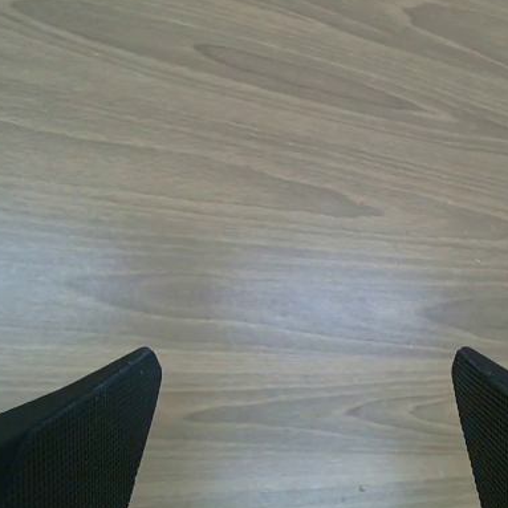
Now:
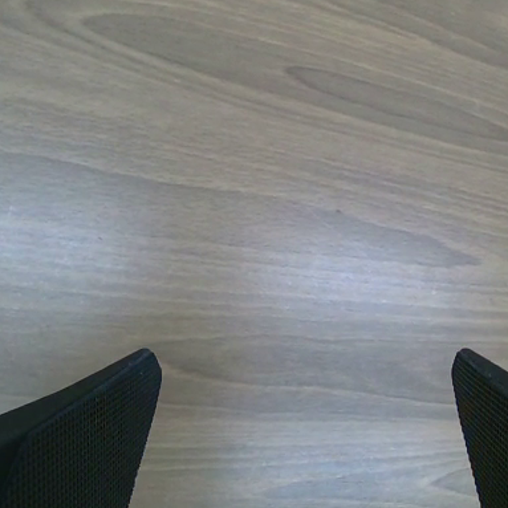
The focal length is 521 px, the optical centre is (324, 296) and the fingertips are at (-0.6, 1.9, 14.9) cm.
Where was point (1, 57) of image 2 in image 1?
out of view
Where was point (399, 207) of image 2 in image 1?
[304, 164]
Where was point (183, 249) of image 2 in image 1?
[106, 197]
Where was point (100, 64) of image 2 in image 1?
[27, 39]
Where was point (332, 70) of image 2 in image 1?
[237, 48]
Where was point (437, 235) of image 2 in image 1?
[340, 189]
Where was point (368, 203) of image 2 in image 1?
[274, 160]
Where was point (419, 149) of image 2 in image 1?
[320, 114]
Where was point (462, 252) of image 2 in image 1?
[365, 204]
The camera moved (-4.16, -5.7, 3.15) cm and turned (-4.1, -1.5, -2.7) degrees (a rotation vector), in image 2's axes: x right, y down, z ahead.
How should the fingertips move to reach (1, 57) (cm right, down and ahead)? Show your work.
Same point in image 1: out of view, so can't triangulate
Depth ≈ 22.0 cm
Right of the camera ≈ -13.8 cm
Down from the camera ≈ -10.2 cm
From the fingertips = (right, down, depth) − fingertips = (-13.8, -10.2, 22.0) − (-0.6, 1.9, 14.9) = (-13.2, -12.1, 7.1) cm
Would closing now pinch that exact spot? no
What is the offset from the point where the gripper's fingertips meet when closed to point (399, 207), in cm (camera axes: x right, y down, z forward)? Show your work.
Same point in image 1: (304, 164)
Lens distortion: small
Without the rotation = (304, 164) rotated by (4.1, 1.5, 2.7) degrees = (325, 123)
Parallax in y = 123 − 207 = -84 px
Pixels from centre = 123 − 296 = -173 px
Depth = (focal length × move down − pixels from centre × move ahead) / parallax = (521 × (-5.7) − (-173) × 3.15) / (-84) = (-2969.7 − (-544.95)) / (-84) = -2424.75 / (-84) = 28.9 cm
Right of the camera = (x − centre x) × depth / focal length = (399 − 324) × 28.9 / 521 = 4.2 cm
Down from the camera = (y − centre y) × depth / focal length = (207 − 296) × 28.9 / 521 = -4.9 cm
From the fingertips = (right, down, depth) − fingertips = (4.2, -4.9, 28.9) − (-0.6, 1.9, 14.9) = (4.8, -6.8, 14.0) cm
Would closing now pinch that exact spot? no
